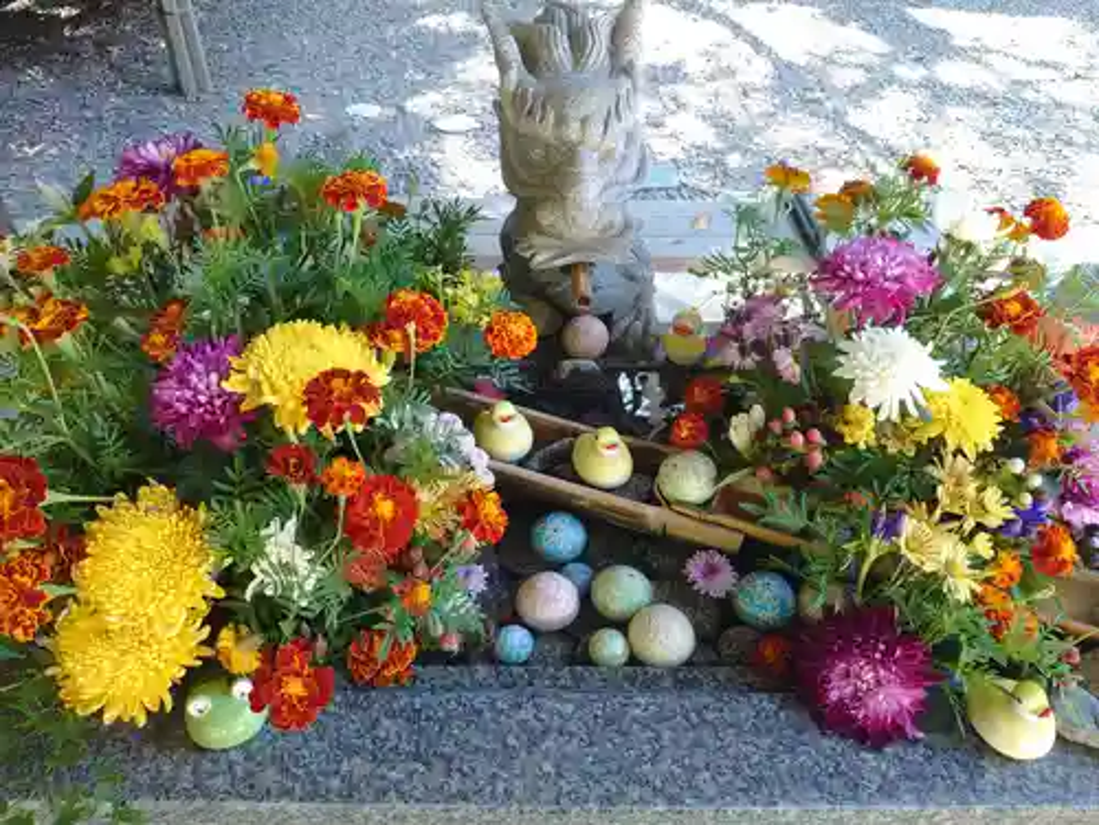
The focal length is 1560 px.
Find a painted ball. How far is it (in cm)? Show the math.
Location: (548, 601)
Edges: (515, 603), (579, 601)
Span in the image = sqrt((579 - 515)^2 + (603 - 601)^2) = 64 px
Actual span: about 5.4 cm
Depth = focal length * actual span / span in the image = 1560 * 5.4 / 64 = 131.6 cm
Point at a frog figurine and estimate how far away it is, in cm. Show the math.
Location: (223, 713)
Edges: (185, 716), (267, 711)
Span in the image = sqrt((267 - 185)^2 + (716 - 711)^2) = 82 px
Actual span: about 6.1 cm
Depth = focal length * actual span / span in the image = 1560 * 6.1 / 82 = 116.0 cm
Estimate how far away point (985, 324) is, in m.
1.318
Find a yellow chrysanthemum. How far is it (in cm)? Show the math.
Location: (297, 366)
Edges: (225, 388), (387, 355)
Span in the image = sqrt((387 - 225)^2 + (388 - 355)^2) = 165 px
Actual span: about 12.1 cm
Depth = focal length * actual span / span in the image = 1560 * 12.1 / 165 = 114.4 cm
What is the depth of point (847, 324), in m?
1.306
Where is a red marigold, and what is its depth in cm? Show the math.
Location: (291, 685)
Edges: (289, 643), (295, 729)
Span in the image = sqrt((295 - 289)^2 + (729 - 643)^2) = 86 px
Actual span: about 6.2 cm
Depth = focal length * actual span / span in the image = 1560 * 6.2 / 86 = 112.5 cm
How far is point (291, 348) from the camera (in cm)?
114.7
